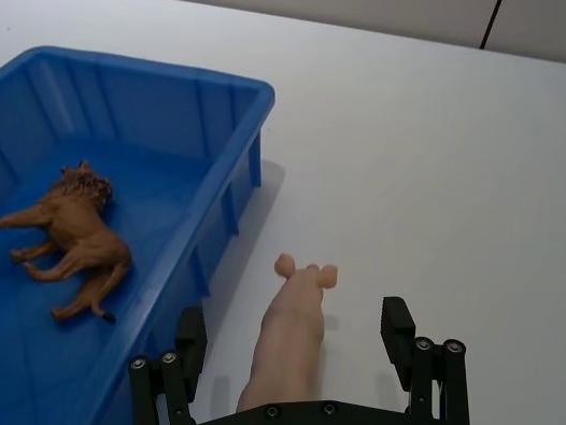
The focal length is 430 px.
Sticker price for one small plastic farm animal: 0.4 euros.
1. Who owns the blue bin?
I can't tell from the photo who owns the blue bin.
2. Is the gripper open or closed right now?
The gripper is open, with its two fingers spread apart.
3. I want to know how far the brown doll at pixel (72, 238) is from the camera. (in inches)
9.5 inches
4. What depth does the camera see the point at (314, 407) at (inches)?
4.4 inches
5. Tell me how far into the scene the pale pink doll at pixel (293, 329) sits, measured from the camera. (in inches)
7.2 inches
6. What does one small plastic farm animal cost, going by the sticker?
One small plastic farm animal costs 0.4 euros.
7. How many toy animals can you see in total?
Two toy animals.
